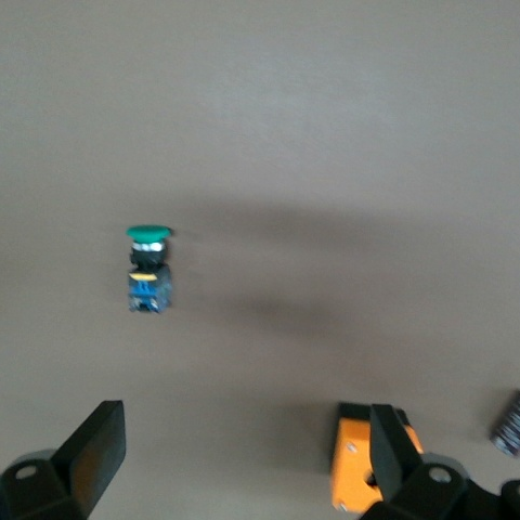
<question>I need the approach-axis distance from the fingertips to the green cap at 142,233. In cm, please.</question>
<answer>Approx. 22.9 cm</answer>
<question>In the hand cam, gripper up or down to aim squarely at the green cap at 142,233?</question>
<answer>Up</answer>
<question>Is the green cap at 142,233 rightward of where the gripper currently is?</question>
<answer>Nope</answer>
